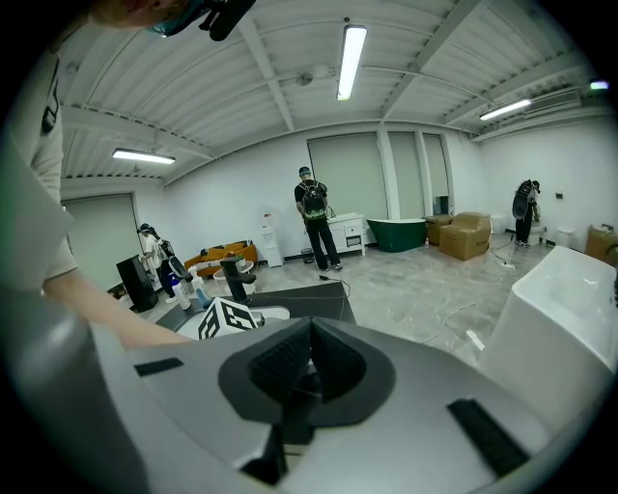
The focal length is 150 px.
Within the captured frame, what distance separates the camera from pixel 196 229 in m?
3.56

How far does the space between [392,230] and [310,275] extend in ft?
5.98

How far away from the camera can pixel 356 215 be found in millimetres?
2848

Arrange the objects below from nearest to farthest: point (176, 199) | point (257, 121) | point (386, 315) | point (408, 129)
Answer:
point (386, 315)
point (257, 121)
point (408, 129)
point (176, 199)

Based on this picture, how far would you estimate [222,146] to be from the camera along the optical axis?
2752mm

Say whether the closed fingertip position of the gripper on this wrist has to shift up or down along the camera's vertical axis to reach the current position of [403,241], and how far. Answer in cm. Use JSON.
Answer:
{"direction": "up", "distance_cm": 14.8}

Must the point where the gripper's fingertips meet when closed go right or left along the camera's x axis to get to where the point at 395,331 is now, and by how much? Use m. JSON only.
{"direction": "right", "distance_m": 0.780}

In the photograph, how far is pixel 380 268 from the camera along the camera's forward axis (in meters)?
2.29

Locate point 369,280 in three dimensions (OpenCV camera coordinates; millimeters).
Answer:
(877, 500, 2025)

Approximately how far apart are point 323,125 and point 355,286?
3226 mm

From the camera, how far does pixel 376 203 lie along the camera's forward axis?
332.2cm

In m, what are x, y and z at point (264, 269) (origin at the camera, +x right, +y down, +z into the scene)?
(-1.061, 0.547, 3.294)

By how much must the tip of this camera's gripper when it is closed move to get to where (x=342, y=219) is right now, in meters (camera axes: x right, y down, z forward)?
(0.644, -0.575, 2.666)

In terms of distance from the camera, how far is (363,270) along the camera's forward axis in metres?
2.35

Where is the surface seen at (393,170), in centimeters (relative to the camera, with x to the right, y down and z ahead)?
(196.6, -178.6, 291.9)

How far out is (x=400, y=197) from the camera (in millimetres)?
3208

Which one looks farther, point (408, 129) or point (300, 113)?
point (408, 129)

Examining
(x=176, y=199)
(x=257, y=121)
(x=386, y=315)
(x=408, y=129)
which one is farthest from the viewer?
(x=176, y=199)

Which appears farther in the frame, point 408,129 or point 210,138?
point 408,129

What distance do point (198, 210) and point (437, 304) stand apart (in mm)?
5235

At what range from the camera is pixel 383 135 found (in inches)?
106.76

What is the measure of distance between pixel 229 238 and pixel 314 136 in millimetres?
3282

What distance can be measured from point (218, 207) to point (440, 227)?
5033 mm

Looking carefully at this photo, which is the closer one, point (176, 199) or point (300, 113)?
point (300, 113)

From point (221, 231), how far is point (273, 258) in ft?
5.53

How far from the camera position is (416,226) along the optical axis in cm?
260.6

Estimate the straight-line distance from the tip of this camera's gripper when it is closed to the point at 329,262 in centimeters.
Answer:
285.0
